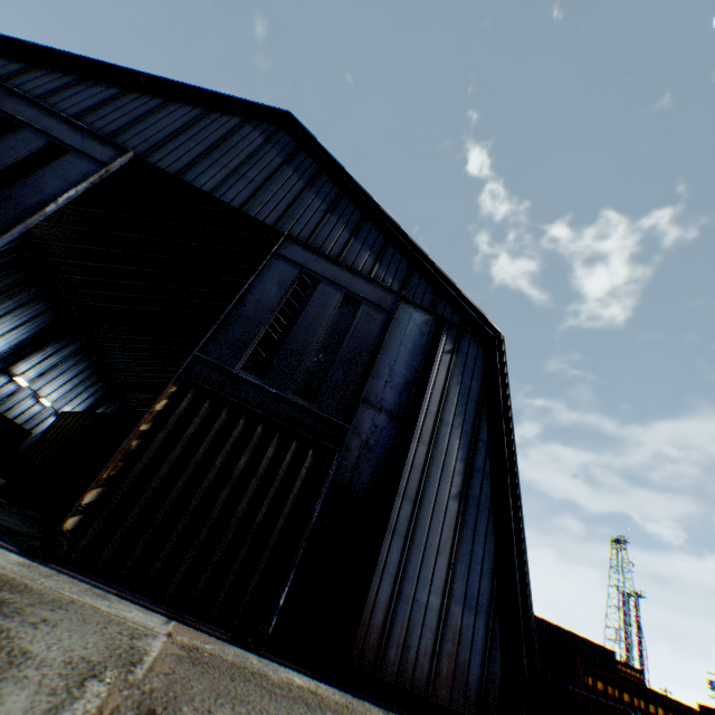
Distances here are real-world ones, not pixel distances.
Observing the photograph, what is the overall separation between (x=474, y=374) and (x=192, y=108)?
15.0 metres

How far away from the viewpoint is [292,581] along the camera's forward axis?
787 centimetres

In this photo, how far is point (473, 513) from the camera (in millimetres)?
9945

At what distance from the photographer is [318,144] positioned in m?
15.1

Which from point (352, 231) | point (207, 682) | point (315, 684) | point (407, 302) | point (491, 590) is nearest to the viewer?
point (207, 682)

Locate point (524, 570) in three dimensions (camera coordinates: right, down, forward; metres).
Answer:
(4.32, 5.51, 9.25)

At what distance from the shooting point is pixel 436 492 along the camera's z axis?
32.5 ft

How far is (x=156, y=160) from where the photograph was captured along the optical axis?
1238 centimetres

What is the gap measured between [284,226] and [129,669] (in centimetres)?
1207

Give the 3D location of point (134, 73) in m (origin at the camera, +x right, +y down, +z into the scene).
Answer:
(-8.51, -10.85, 13.65)

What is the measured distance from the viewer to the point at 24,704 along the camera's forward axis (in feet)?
9.20

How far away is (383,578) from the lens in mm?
8484

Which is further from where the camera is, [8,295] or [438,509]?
[8,295]

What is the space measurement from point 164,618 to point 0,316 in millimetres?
24338

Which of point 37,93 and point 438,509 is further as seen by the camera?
point 37,93

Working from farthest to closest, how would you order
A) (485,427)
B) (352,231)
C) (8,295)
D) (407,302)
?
(8,295) > (352,231) > (407,302) > (485,427)

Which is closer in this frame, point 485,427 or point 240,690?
point 240,690

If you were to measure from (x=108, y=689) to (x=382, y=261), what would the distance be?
1263cm

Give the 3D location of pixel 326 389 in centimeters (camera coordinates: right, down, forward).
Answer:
(-87, 90, 1012)

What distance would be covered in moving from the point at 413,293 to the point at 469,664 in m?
10.7

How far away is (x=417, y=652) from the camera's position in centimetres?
799

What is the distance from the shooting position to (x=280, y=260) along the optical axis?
11.8 m

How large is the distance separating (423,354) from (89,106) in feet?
47.8
